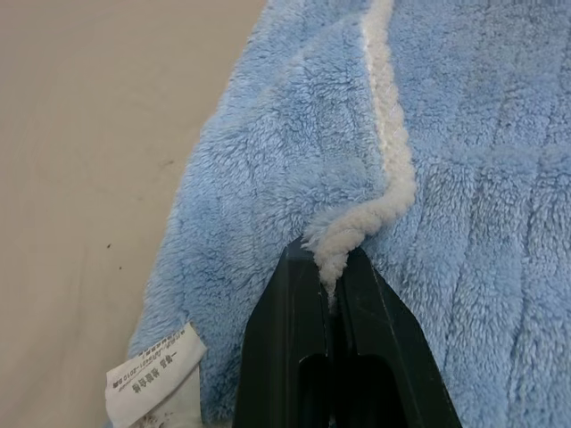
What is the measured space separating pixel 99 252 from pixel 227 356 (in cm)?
7.2

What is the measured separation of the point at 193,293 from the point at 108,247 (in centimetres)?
5.1

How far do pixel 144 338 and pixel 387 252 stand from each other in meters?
0.070

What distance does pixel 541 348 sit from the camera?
2.83 inches

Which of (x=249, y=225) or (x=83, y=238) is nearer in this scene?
(x=249, y=225)

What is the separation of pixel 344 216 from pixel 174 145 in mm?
83

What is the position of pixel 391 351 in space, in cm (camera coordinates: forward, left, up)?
(5.8, -1.8, -2.3)

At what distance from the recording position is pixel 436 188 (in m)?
0.091

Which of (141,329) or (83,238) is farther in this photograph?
(83,238)

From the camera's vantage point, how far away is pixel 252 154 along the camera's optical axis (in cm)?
11.0

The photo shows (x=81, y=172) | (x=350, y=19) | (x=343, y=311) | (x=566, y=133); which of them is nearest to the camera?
(x=343, y=311)

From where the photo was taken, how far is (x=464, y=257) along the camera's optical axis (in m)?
0.083

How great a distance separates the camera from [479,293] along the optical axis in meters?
0.078

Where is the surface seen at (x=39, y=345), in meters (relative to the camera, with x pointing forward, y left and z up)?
(0.118, 0.084, -0.044)

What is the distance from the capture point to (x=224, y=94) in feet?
0.429

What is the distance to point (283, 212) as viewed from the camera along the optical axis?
9.9 centimetres

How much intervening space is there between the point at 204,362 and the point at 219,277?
2.2 centimetres

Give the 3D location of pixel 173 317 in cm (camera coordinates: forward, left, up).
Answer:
(9.5, 3.0, -2.8)

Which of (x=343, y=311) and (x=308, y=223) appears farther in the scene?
(x=308, y=223)

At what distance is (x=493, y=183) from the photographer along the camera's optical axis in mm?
87

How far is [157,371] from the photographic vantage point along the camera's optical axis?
0.281 feet

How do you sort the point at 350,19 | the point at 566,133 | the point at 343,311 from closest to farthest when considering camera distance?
the point at 343,311, the point at 566,133, the point at 350,19

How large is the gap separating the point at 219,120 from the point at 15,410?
0.113 m
